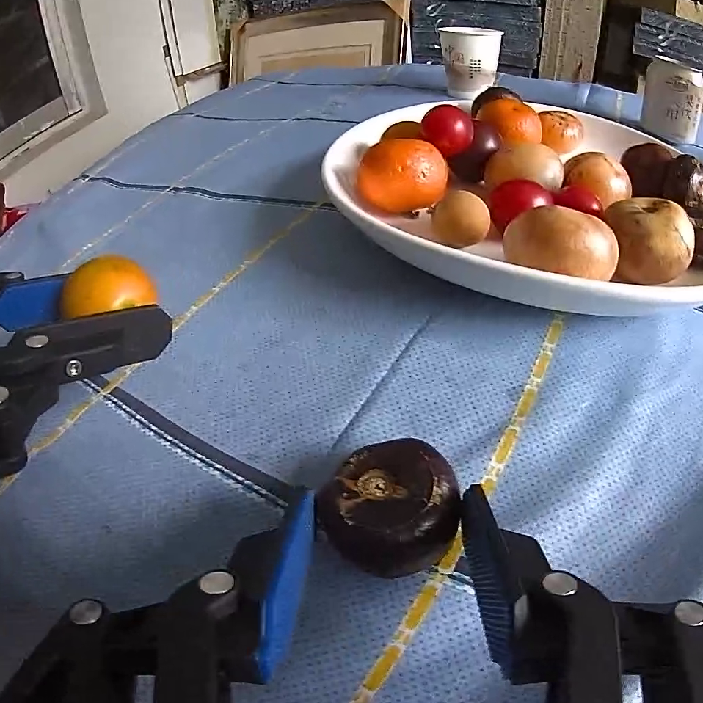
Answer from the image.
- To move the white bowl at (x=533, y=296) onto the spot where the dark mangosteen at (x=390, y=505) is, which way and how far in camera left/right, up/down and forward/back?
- 0.052 m to the left, then 0.063 m down, then 0.044 m back.
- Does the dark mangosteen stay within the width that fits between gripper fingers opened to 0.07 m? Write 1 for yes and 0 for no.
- 1
